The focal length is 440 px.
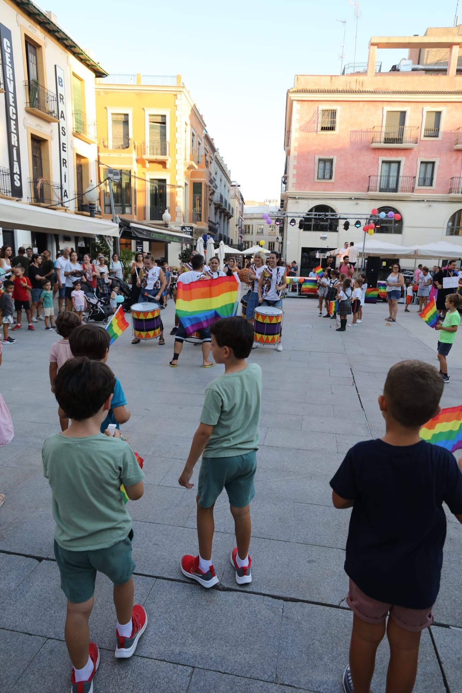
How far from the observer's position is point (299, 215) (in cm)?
2411

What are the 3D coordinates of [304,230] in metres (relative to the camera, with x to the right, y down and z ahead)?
(4.74, -7.48, 28.03)

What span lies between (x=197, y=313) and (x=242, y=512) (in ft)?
15.6

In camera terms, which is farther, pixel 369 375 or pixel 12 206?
pixel 12 206

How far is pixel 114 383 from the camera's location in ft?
5.62

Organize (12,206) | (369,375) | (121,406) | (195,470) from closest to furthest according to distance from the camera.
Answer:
(121,406)
(195,470)
(369,375)
(12,206)

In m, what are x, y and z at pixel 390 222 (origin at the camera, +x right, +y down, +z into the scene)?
(10.09, -7.85, 27.62)

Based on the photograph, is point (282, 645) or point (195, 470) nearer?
point (282, 645)

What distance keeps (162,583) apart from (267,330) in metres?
6.15

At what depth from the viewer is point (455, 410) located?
2.54m

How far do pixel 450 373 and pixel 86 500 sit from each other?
6.99 metres

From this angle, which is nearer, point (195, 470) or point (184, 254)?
point (195, 470)

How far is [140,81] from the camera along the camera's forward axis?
95.2 feet

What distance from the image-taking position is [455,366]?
782cm

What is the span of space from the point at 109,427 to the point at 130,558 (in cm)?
73

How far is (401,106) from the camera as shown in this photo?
86.9 ft

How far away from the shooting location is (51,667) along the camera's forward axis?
1.93 meters

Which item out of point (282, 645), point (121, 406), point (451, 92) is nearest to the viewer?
point (282, 645)

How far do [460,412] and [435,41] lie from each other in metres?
31.1

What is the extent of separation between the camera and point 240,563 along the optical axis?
2434mm

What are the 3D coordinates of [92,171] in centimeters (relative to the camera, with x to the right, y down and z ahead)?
(-636, -805, 2009)

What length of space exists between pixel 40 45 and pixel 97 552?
63.4ft

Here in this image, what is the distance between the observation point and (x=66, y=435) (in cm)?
166
